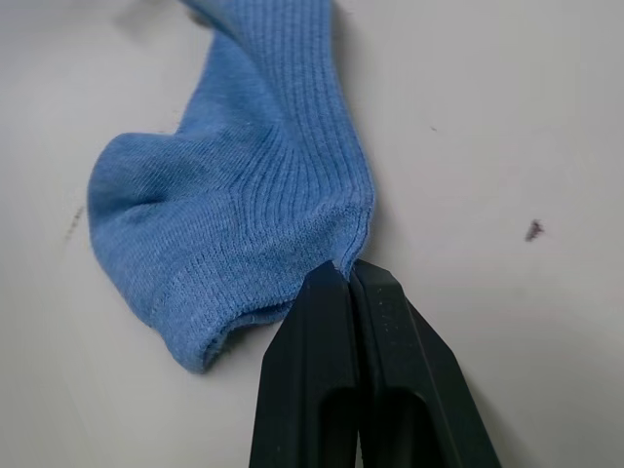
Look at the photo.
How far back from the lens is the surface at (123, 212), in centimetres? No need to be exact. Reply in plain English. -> About 12 cm.
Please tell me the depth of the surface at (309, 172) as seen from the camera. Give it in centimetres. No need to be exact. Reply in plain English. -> That's 11 cm.
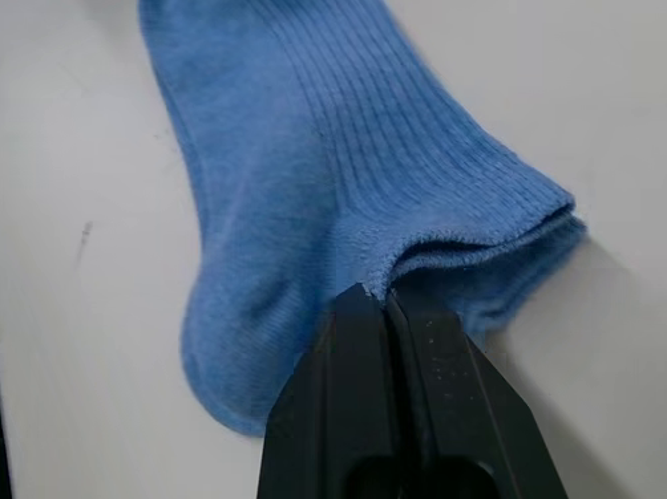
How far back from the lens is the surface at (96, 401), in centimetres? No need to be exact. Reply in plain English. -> About 15 cm.
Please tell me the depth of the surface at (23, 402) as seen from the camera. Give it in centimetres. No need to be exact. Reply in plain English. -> That's 16 cm.
